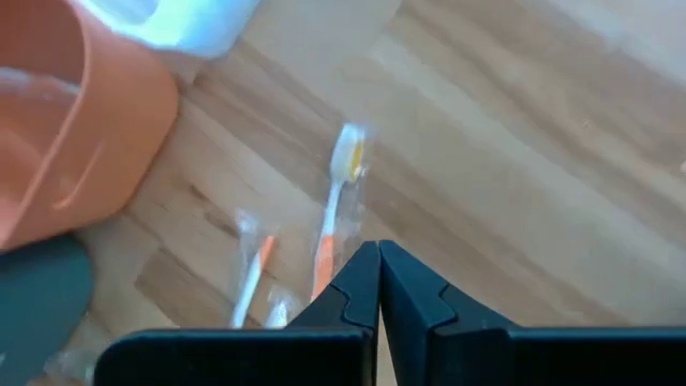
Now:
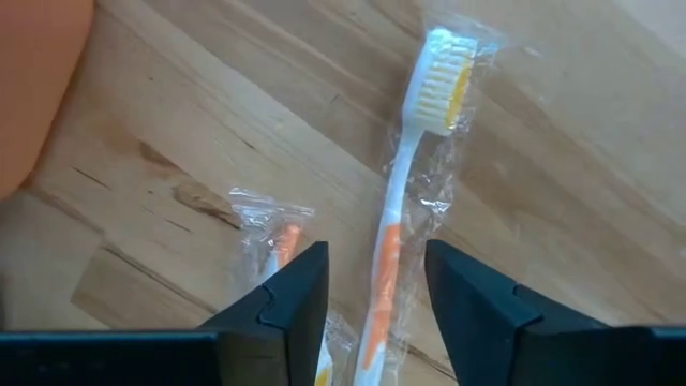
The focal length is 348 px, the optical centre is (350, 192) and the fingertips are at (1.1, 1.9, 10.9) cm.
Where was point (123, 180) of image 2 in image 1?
[178, 208]
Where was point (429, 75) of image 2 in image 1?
[341, 148]
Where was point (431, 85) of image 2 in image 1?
[342, 153]
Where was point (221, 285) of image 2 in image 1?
[224, 274]
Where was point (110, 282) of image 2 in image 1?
[159, 272]
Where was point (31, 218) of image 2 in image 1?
[122, 230]
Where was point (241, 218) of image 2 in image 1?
[241, 231]
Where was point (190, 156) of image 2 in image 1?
[217, 193]
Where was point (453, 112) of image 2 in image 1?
[354, 168]
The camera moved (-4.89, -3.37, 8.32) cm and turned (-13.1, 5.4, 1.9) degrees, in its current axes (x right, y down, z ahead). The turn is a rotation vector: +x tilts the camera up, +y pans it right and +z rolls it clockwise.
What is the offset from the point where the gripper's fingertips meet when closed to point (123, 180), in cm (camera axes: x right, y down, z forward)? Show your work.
Match in image 1: (178, 208)
Lens distortion: small
Without the rotation = (178, 208) rotated by (13.1, -5.4, -1.9) degrees = (131, 133)
Parallax in y = 133 - 180 = -47 px
Pixels from centre = 133 - 192 = -59 px
Depth = (focal length * move down - pixels from centre * move ahead) / parallax = (348 * (-3.37) - (-59) * 8.32) / (-47) = (-1172.76 - (-490.88)) / (-47) = -681.88 / (-47) = 14.5 cm
Right of the camera = (x - centre x) * depth / focal length = (123 - 350) * 14.5 / 348 = -9.5 cm
Down from the camera = (y - centre y) * depth / focal length = (180 - 192) * 14.5 / 348 = -0.5 cm
From the fingertips = (right, down, depth) - fingertips = (-9.5, -0.5, 14.5) - (1.1, 1.9, 10.9) = (-10.6, -2.4, 3.6) cm
Would closing now pinch that exact spot? no
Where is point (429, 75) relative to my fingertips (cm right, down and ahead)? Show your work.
Match in image 1: (341, 148)
Lens distortion: small
Without the rotation = (341, 148) rotated by (13.1, -5.4, -1.9) degrees = (303, 63)
Parallax in x = 303 - 429 = -126 px
Pixels from centre = 303 - 350 = -47 px
Depth = (focal length * move right - pixels from centre * move ahead) / parallax = (348 * (-4.89) - (-47) * 8.32) / (-126) = (-1701.72 - (-391.04)) / (-126) = -1310.68 / (-126) = 10.4 cm
Right of the camera = (x - centre x) * depth / focal length = (429 - 350) * 10.4 / 348 = 2.4 cm
Down from the camera = (y - centre y) * depth / focal length = (75 - 192) * 10.4 / 348 = -3.5 cm
From the fingertips = (right, down, depth) - fingertips = (2.4, -3.5, 10.4) - (1.1, 1.9, 10.9) = (1.3, -5.4, -0.5) cm
Would closing now pinch that exact spot? no
